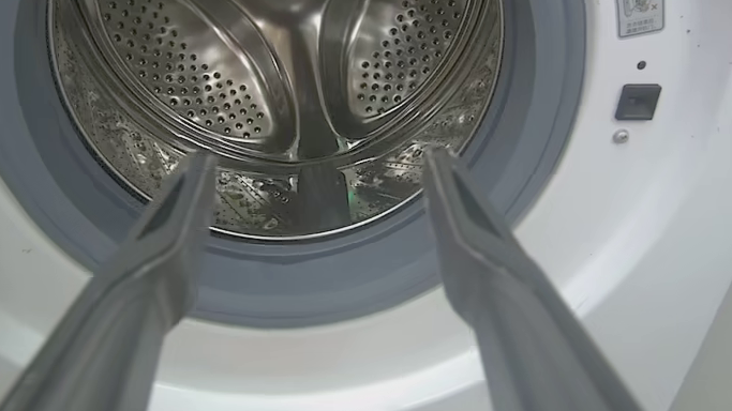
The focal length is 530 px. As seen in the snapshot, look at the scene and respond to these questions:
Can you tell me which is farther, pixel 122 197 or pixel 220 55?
pixel 220 55

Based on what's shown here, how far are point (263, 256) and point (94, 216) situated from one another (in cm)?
13.5

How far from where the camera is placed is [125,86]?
0.658 metres

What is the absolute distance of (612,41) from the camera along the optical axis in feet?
0.952

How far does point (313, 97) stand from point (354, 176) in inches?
4.71

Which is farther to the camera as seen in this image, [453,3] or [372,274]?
[453,3]

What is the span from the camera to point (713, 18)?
279 millimetres

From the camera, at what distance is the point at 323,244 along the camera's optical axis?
436mm

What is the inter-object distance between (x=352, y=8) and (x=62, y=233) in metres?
0.448

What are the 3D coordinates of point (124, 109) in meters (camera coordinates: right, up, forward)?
(-0.310, 0.121, 0.646)

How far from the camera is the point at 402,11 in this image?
652 mm

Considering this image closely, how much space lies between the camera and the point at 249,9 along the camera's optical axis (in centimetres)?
62.1

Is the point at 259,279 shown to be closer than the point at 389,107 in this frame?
Yes

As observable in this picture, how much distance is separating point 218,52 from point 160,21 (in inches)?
3.21

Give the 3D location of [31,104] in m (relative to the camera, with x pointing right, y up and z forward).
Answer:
(-0.194, 0.058, 0.287)

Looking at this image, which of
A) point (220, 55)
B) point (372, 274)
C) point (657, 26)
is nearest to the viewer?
point (657, 26)

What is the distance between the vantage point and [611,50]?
11.54 inches

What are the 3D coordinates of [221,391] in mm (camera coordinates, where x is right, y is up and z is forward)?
(-110, -139, 410)

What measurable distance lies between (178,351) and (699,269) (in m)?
0.362

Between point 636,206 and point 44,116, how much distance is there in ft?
1.233

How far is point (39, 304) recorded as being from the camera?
34.9 centimetres

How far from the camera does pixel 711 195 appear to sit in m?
0.333

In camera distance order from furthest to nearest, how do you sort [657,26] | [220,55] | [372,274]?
[220,55]
[372,274]
[657,26]
